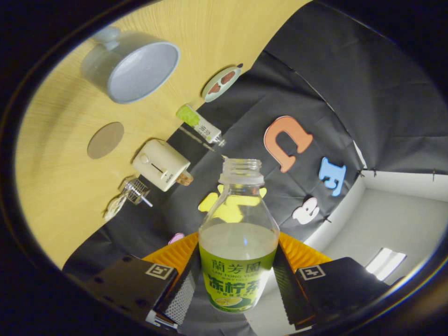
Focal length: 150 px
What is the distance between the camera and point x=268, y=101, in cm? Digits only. 71.2
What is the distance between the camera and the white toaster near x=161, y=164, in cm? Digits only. 45.8
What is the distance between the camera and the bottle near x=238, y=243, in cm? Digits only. 8.7
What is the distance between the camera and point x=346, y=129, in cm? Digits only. 82.7
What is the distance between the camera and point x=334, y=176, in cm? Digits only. 92.5
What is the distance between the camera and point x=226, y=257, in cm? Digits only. 8.4
